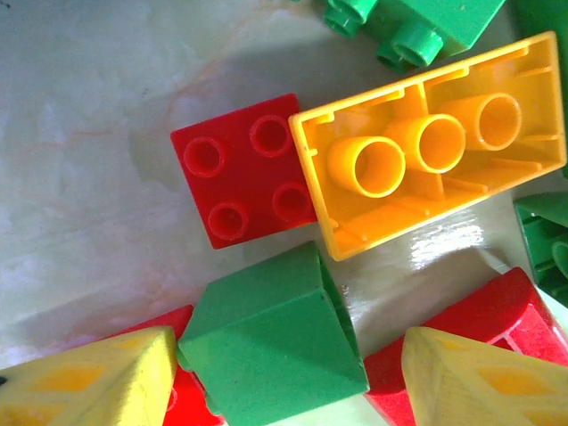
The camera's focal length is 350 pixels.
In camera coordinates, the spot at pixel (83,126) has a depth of 102 mm.
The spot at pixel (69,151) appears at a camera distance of 105 mm.
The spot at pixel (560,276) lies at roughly 106 mm from the camera.
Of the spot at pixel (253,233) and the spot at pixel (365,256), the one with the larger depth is the spot at pixel (365,256).
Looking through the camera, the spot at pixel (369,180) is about 79 mm away.
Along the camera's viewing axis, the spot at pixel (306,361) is 85 mm out.
